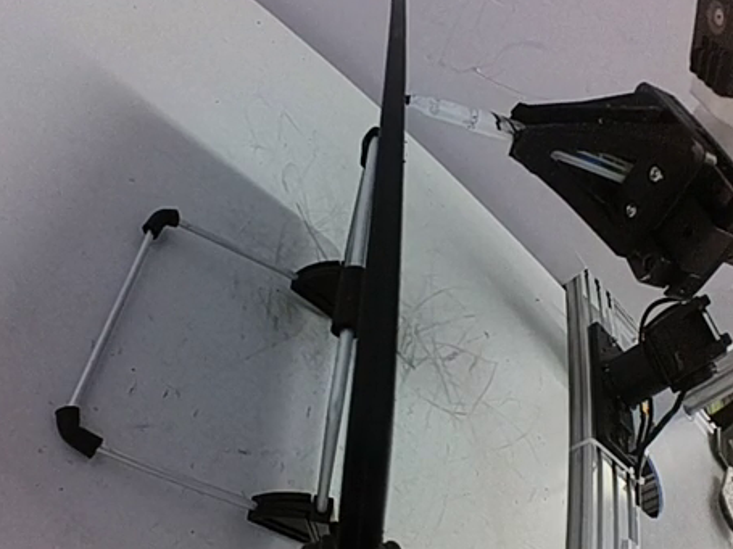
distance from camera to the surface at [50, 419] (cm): 21.3
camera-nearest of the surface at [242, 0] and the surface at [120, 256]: surface at [120, 256]
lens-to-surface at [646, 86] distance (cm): 25.0
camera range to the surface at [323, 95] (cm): 57.3
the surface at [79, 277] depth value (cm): 26.5
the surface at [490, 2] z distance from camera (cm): 58.4
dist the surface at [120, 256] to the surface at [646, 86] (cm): 30.2
